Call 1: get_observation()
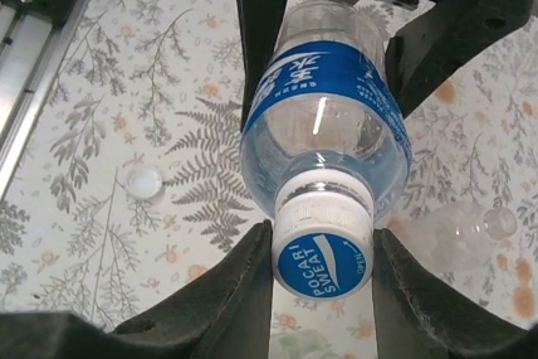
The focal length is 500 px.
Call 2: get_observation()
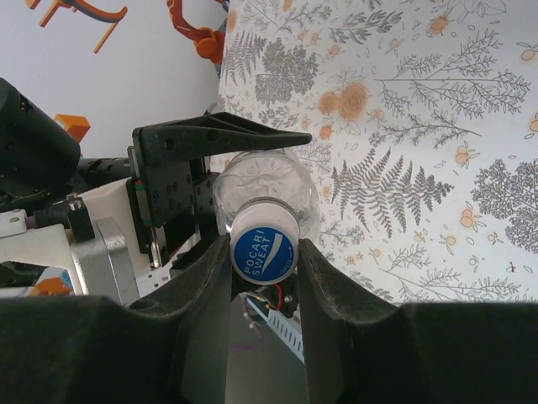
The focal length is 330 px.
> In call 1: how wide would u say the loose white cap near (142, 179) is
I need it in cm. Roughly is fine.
3 centimeters
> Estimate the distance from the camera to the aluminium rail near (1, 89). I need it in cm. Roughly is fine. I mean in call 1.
41 centimeters
